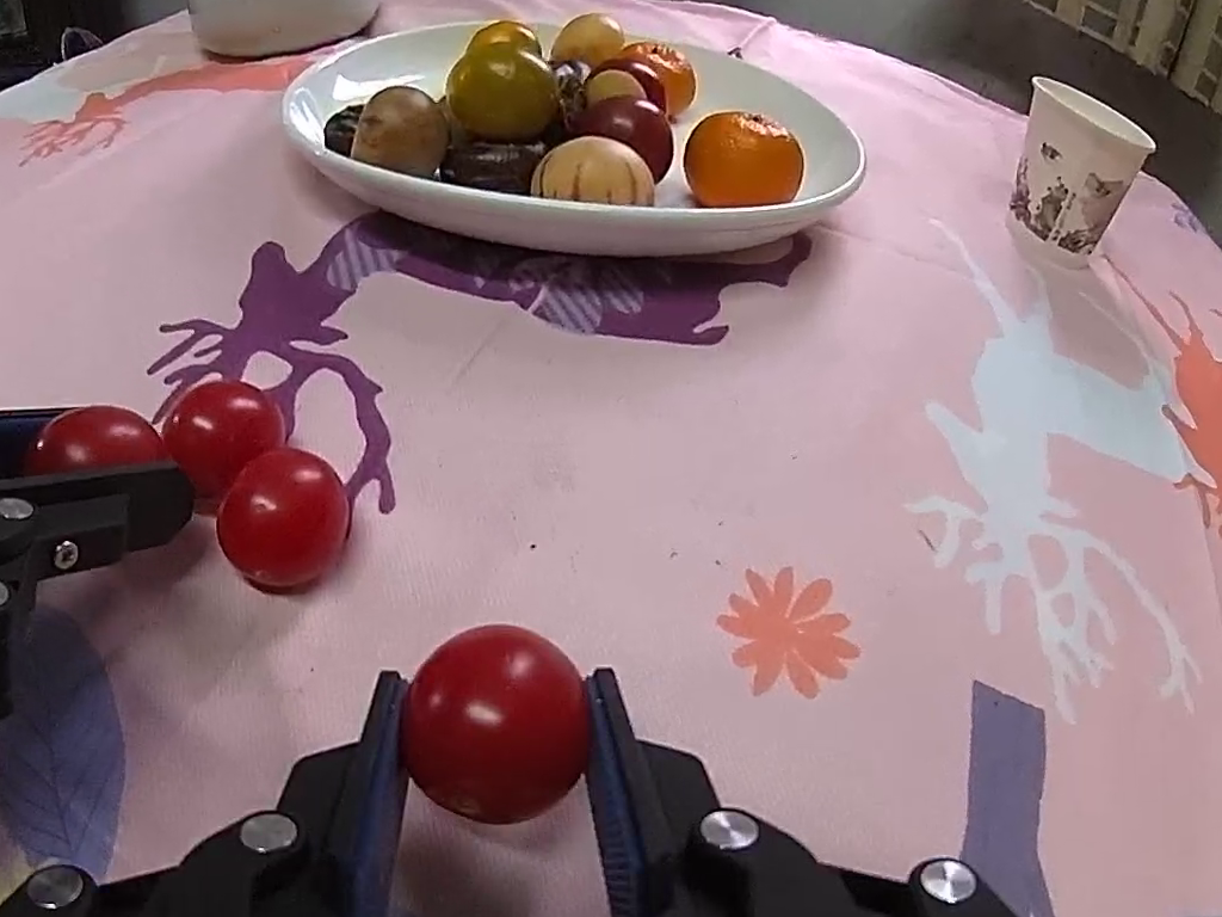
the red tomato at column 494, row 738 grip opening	1.1 in
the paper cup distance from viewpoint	9.1 in
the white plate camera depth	13.4 in
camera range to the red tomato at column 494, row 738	4.0 in
